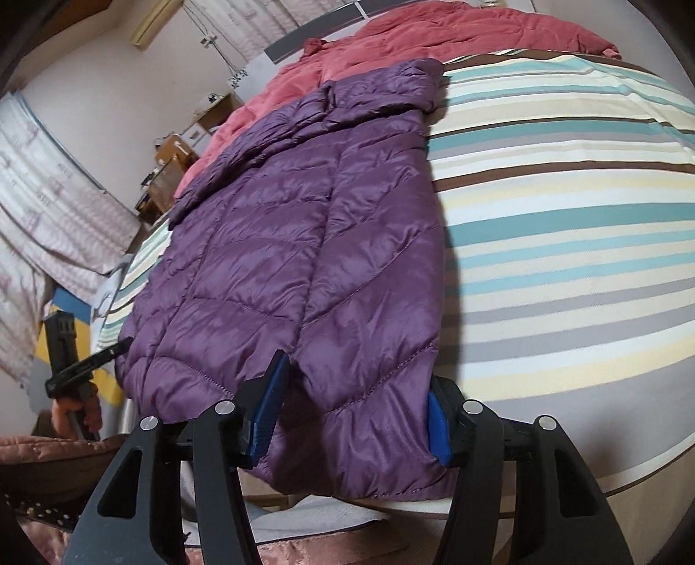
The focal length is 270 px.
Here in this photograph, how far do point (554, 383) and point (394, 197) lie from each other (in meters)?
0.140

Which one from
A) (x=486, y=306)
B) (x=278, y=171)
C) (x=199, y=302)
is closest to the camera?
(x=486, y=306)

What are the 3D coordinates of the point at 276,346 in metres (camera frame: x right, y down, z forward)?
(-0.037, 0.031, 0.134)

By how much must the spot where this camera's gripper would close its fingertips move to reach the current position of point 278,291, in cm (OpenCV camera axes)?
(-4.3, -3.4, 3.0)

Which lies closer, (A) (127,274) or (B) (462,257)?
(B) (462,257)

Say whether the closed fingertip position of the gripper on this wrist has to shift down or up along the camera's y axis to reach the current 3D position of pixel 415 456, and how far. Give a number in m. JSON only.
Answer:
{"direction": "down", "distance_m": 0.024}

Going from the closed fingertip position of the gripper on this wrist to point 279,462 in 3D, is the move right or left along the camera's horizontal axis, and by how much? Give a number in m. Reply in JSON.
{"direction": "left", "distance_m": 0.031}

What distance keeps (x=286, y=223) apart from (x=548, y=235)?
0.183 m

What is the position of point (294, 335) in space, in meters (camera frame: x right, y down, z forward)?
(-0.028, 0.025, 0.135)

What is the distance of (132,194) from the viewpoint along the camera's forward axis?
1559 millimetres

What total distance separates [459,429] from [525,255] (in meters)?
0.106

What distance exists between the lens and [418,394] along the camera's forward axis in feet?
0.286

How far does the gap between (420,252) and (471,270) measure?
36 mm

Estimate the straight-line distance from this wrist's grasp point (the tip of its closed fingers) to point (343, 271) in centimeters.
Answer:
4.8

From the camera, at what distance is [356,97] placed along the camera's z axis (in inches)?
11.27

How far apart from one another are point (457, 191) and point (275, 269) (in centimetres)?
13.9

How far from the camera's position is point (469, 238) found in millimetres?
147

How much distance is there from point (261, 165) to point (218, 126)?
91.99 inches

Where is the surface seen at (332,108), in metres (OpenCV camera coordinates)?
(-0.021, -0.241, 0.299)

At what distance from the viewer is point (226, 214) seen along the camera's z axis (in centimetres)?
26.5

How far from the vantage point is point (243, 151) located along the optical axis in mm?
322

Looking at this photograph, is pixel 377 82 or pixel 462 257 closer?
pixel 462 257

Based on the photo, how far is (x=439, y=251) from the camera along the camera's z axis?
126 mm

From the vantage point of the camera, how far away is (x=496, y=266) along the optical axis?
13.0cm

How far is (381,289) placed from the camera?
124 millimetres

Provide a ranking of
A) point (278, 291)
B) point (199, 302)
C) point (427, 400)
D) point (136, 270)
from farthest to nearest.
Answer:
point (136, 270), point (199, 302), point (278, 291), point (427, 400)

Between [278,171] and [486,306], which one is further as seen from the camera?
[278,171]
